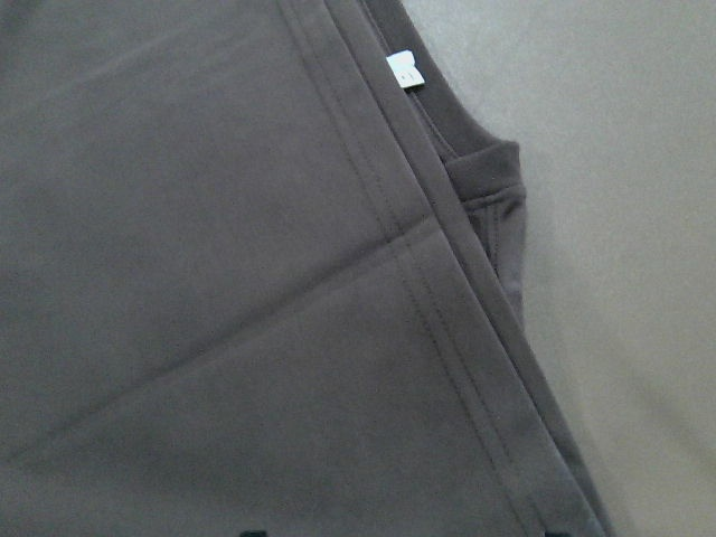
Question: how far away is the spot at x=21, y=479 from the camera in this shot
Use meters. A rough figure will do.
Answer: 0.20

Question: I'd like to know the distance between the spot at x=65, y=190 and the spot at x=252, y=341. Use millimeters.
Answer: 120

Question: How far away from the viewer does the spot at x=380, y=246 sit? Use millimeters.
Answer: 204

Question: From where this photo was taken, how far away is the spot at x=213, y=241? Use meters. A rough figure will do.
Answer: 0.22

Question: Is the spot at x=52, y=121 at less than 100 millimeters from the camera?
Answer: No.

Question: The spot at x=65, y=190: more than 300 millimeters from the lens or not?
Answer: No.

